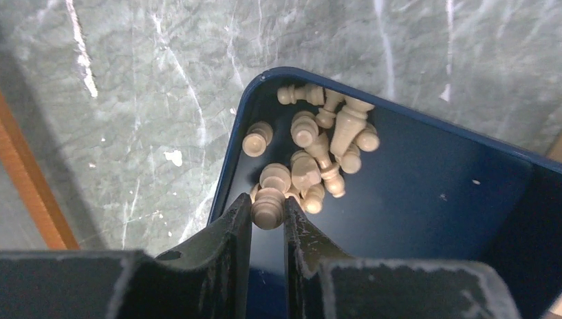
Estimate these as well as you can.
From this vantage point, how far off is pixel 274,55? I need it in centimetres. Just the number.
18.2
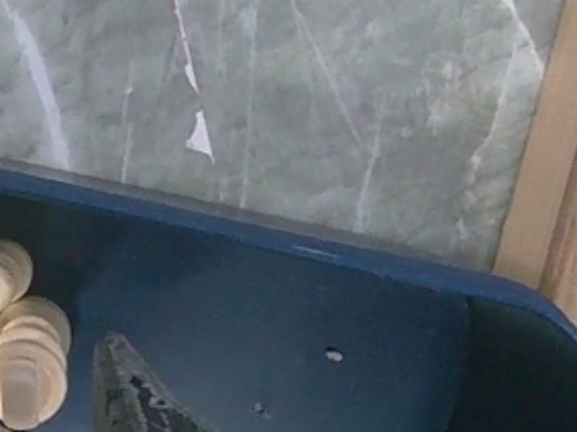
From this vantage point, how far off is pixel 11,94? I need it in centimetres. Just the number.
19.9
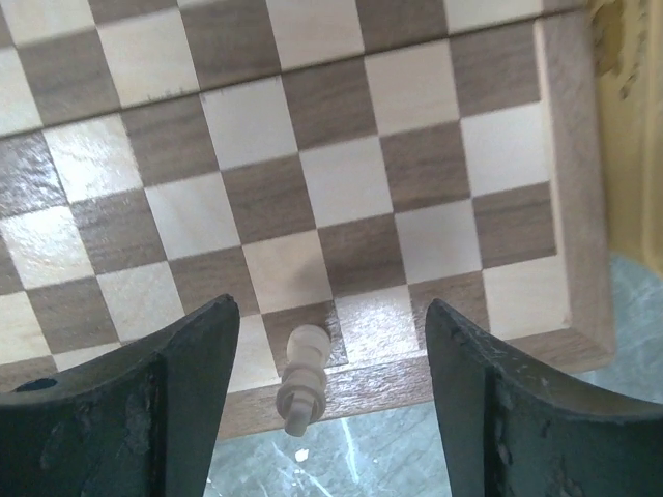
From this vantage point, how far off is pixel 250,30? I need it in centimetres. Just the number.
16.0
